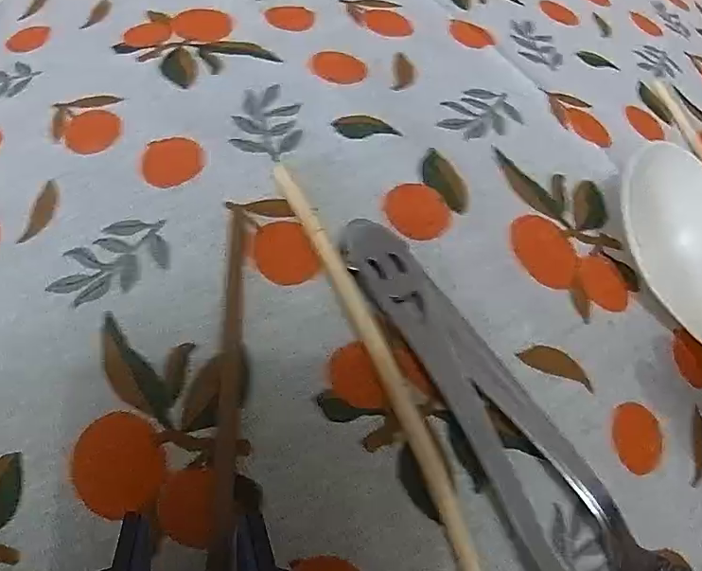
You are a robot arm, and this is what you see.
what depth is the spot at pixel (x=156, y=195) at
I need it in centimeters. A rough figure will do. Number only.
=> 17
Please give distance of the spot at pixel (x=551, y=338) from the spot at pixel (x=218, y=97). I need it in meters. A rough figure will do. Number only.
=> 0.14
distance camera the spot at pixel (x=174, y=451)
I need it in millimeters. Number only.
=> 134
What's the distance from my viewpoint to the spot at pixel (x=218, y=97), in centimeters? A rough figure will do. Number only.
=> 20
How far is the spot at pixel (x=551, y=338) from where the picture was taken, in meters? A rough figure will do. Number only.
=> 0.17
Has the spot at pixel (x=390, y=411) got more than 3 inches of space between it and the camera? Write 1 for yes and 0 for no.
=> 1
